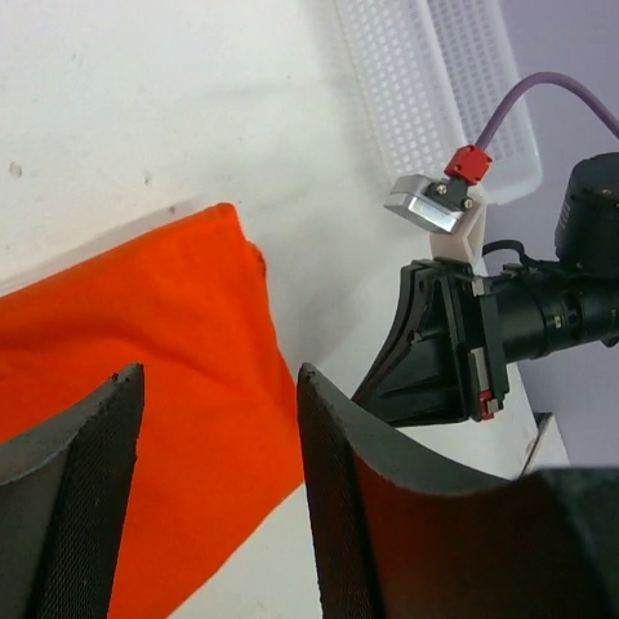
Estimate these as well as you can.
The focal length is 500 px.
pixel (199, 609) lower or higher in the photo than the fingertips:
lower
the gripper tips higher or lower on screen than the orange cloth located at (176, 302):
lower
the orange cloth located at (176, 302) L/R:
left
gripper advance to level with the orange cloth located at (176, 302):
5.1 inches
